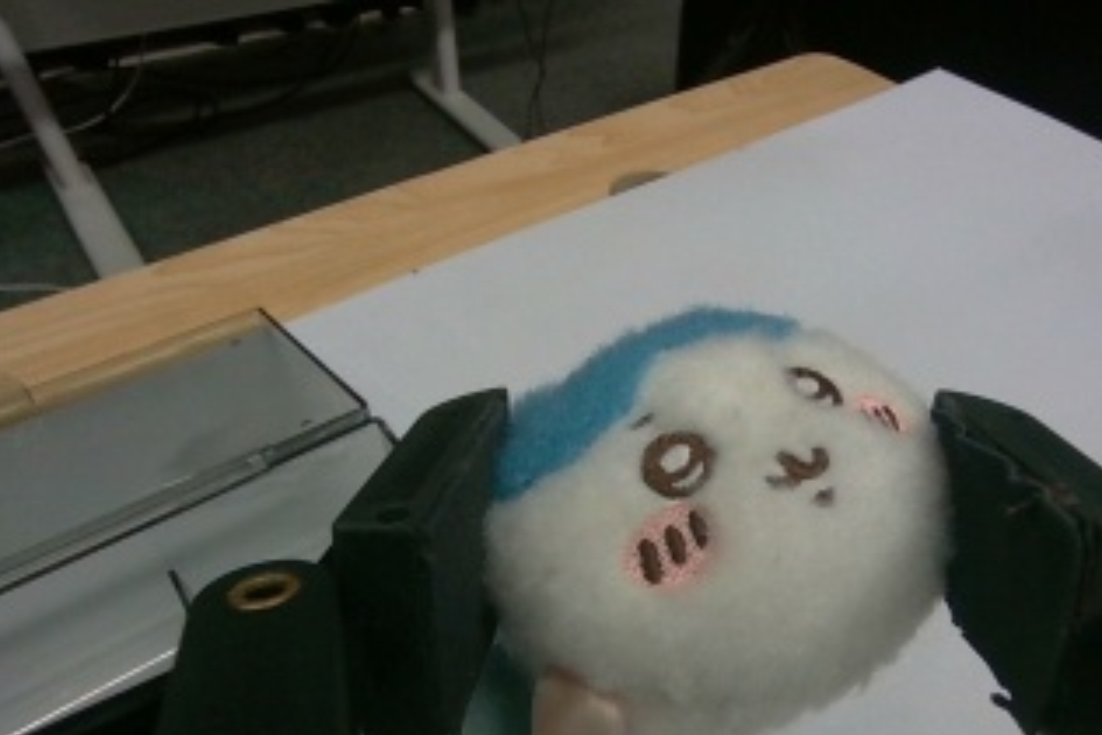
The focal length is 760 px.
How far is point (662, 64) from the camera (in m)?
2.032
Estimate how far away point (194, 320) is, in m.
0.324
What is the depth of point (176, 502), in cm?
18.7
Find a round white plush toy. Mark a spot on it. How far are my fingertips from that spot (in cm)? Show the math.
Where the fingertips would meet: pixel (712, 471), depth ≈ 11.4 cm
Round white plush toy: pixel (715, 519), depth ≈ 7.1 cm
Forward = object depth − fingertip depth = 7.1 − 11.4 = -4.3 cm
Right of the fingertips ≈ -0.3 cm
Down from the fingertips ≈ 0.2 cm
Distance = √(forward² + right² + down²) = √((-4.3)² + (-0.3)² + 0.2²) = 4.3 cm
